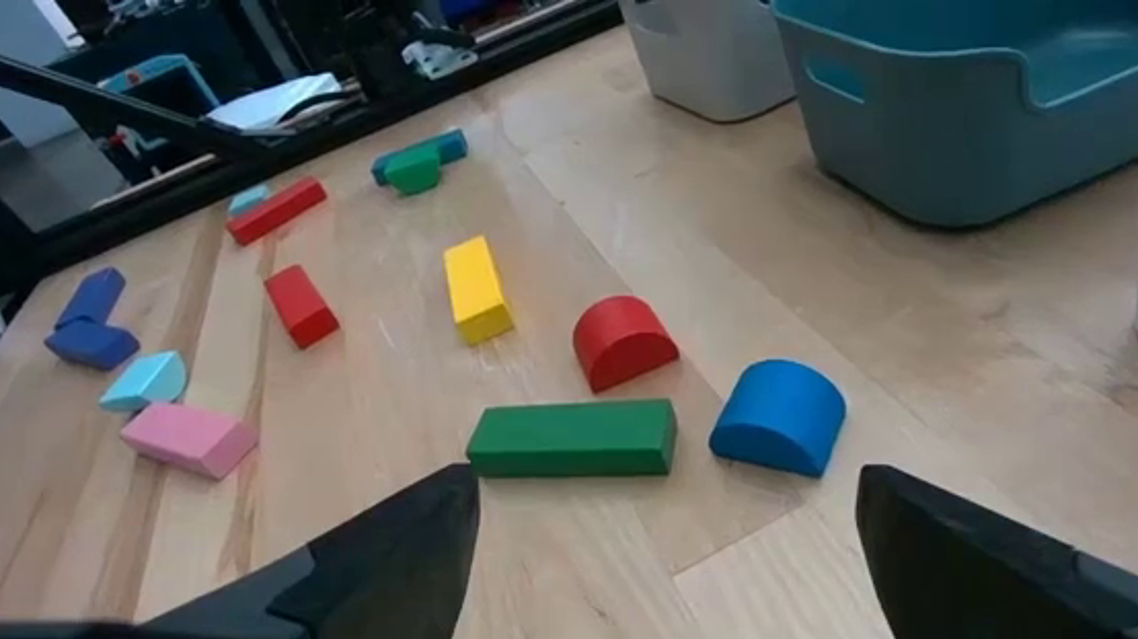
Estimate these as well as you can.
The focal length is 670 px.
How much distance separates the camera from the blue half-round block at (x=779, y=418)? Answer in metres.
0.203 m
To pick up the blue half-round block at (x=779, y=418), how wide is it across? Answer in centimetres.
3.6 cm
